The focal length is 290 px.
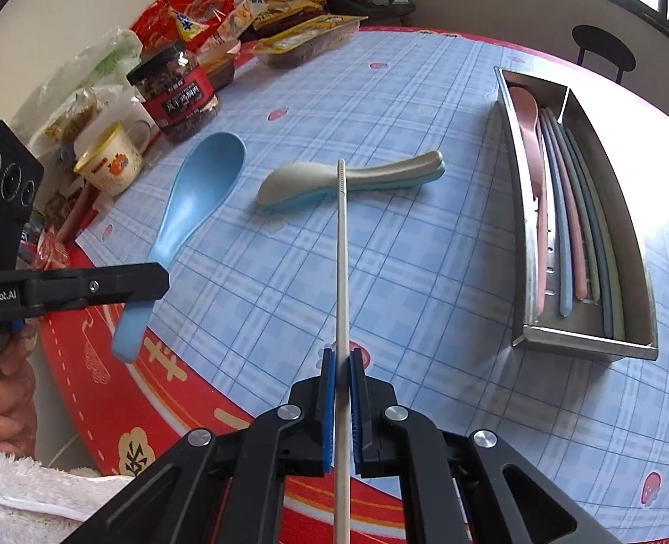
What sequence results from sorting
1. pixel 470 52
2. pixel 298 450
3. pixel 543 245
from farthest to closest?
1. pixel 470 52
2. pixel 543 245
3. pixel 298 450

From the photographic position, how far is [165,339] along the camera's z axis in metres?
0.201

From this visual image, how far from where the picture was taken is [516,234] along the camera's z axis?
0.169 m

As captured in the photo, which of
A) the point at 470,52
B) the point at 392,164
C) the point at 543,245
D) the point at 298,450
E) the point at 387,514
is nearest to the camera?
the point at 298,450

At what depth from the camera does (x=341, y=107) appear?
28.7 centimetres

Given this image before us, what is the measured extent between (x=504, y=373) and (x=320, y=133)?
0.262 metres

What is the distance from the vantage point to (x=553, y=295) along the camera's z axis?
0.146 m

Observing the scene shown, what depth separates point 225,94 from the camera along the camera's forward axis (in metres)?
0.400

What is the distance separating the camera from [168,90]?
0.281 m

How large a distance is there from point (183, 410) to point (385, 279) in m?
0.169

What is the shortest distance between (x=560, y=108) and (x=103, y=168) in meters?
0.574

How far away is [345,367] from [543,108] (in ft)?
1.105

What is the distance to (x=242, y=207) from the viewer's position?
244mm

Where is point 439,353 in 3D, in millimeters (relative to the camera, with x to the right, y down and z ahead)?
(59, 46, 151)

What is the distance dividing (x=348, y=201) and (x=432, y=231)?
0.068 m

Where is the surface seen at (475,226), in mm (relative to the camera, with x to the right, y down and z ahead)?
(97, -32, 182)

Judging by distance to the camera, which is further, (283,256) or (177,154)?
(177,154)

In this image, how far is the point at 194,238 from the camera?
0.799 ft

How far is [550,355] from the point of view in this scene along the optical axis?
0.131 m

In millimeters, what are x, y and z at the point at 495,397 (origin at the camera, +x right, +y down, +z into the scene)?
(89, 69, 131)

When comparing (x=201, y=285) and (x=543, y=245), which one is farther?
(x=201, y=285)

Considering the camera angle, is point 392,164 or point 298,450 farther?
point 392,164

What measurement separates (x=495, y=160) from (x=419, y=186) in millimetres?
77
